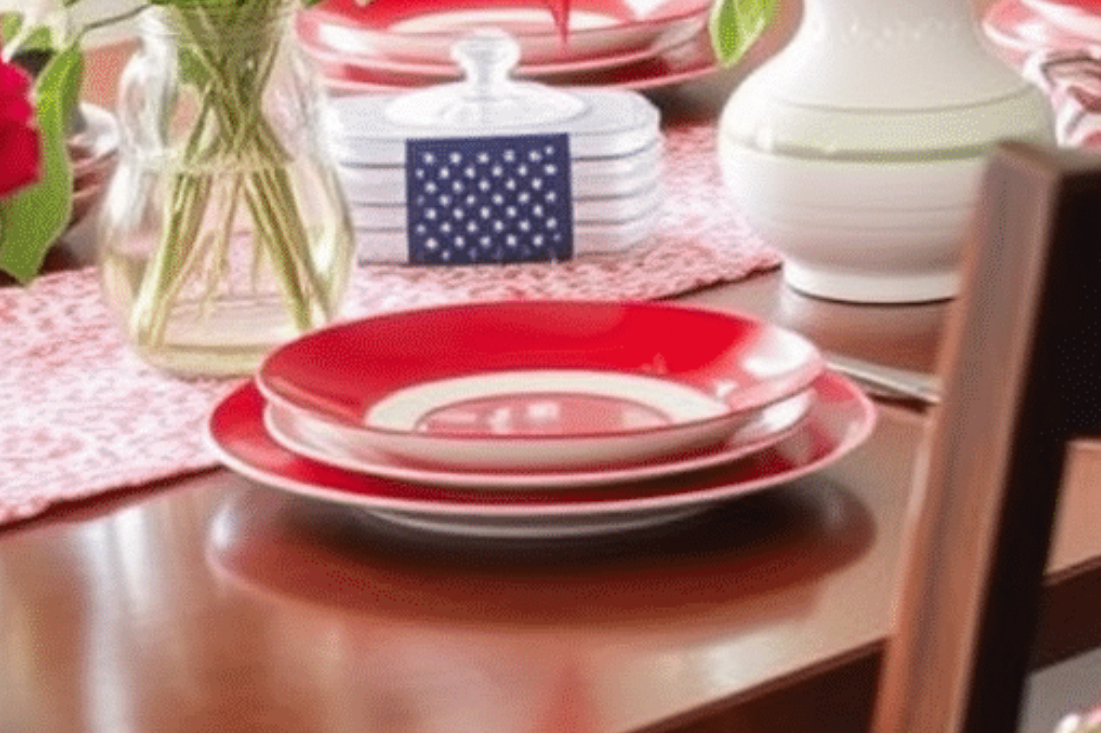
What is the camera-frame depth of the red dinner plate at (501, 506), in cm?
192.0
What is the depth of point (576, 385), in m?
2.02
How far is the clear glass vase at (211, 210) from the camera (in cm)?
215.2
